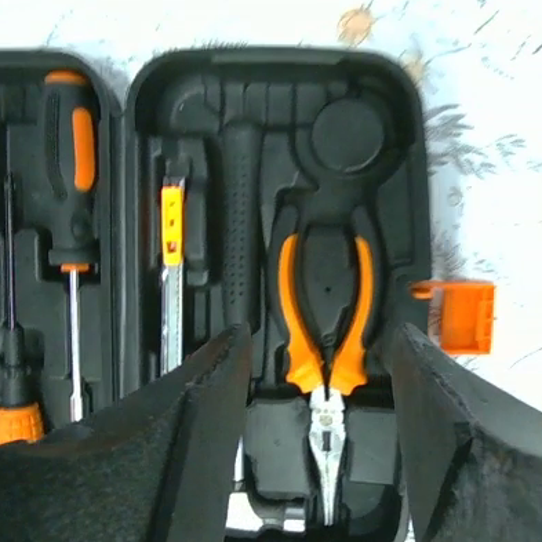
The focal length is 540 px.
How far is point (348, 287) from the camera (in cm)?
26.5
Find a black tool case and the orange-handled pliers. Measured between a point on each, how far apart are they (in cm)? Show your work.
Black tool case: pixel (297, 139), depth: about 26.6 cm
Orange-handled pliers: pixel (327, 435), depth: about 26.9 cm
Difference across the image: about 14.7 cm
Depth difference = 26.9 - 26.6 = 0.3 cm
Total distance = sqrt(difference across the image^2 + depth difference^2) = sqrt(14.7^2 + 0.3^2) = 14.7 cm
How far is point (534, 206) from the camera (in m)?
0.273
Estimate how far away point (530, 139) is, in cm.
27.1
